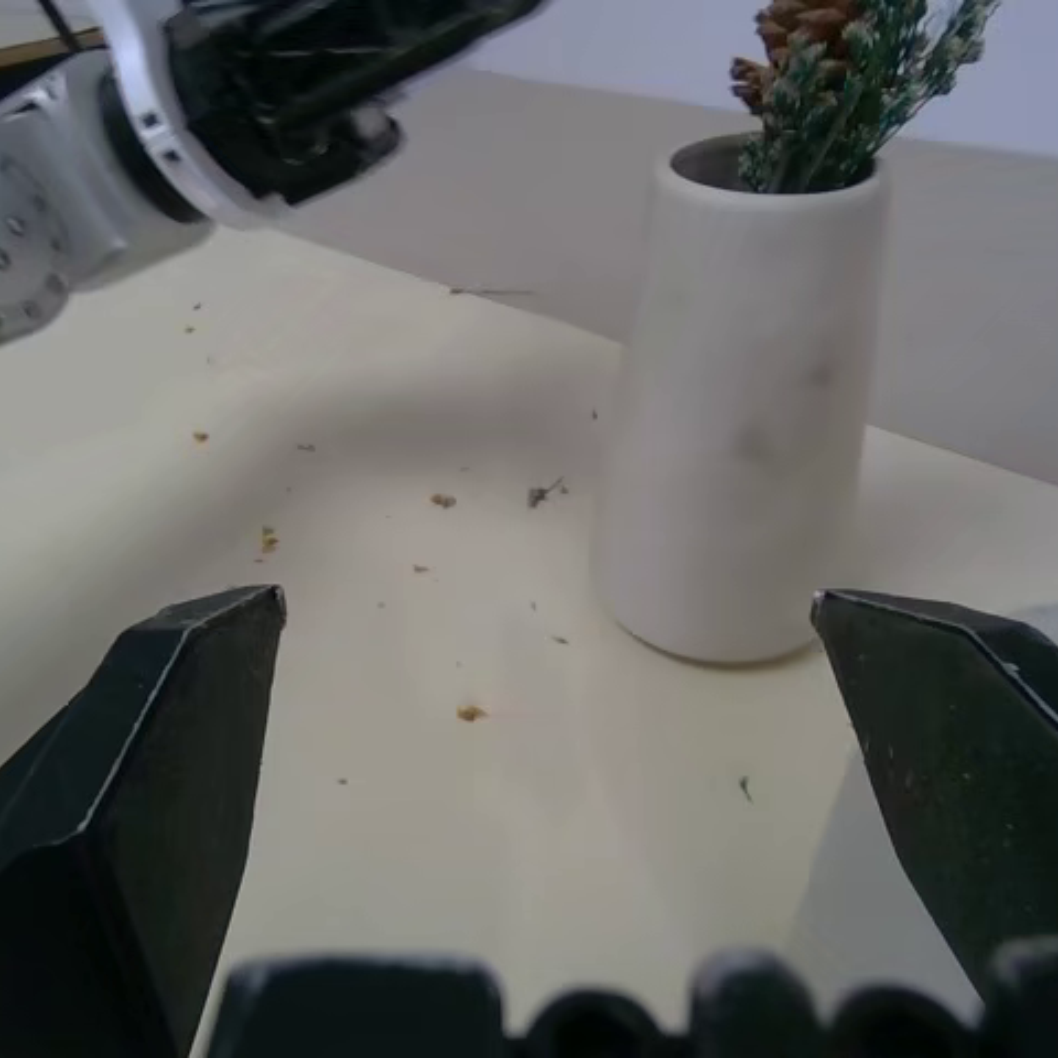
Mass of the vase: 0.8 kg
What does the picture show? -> A pale vase holding greenery and a pine cone stands on a light surface scattered with small plant debris, with dark gripper fingers in front and part of a robot arm at the upper left.
Can you tell whether the tall vase at (739,397) is broader than 10 centimeters? -> No.
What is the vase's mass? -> 0.8 kg
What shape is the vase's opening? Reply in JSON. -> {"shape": "round"}
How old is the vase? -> The photo can't show how old the vase is.
